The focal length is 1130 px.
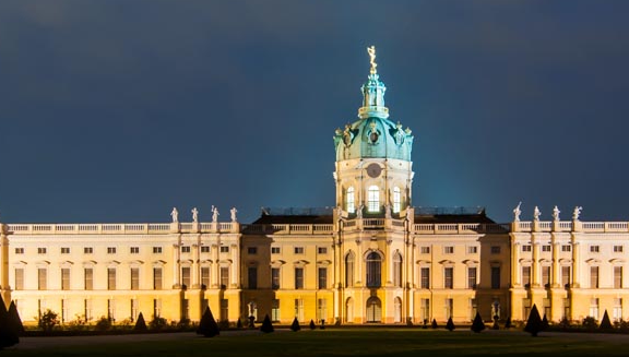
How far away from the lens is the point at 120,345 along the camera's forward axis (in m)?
40.9

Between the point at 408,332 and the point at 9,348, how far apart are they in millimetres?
28383

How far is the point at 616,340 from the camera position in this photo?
4629 centimetres

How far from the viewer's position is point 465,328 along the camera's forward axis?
246 ft

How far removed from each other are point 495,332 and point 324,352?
92.2 feet

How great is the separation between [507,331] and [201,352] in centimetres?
3280

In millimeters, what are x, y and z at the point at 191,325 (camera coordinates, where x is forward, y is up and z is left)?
(72719, -9459, 7858)

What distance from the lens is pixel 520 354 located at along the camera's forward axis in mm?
31805

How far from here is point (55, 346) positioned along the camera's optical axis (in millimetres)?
39797

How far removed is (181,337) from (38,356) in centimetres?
2057

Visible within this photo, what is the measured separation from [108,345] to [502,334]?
22.1m

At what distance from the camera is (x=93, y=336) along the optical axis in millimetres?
55091

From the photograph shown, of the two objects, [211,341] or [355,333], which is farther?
[355,333]

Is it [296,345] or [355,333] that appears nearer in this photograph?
[296,345]

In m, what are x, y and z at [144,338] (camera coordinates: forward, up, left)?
(51.69, -7.31, 7.71)

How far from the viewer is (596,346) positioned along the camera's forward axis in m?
38.0

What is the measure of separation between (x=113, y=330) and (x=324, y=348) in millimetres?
26446

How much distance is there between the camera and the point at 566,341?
43.9 m

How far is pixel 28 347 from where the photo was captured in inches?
1524

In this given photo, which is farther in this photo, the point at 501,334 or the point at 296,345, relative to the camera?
the point at 501,334

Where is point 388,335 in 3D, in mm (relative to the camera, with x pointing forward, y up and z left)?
(53819, -7531, -3527)
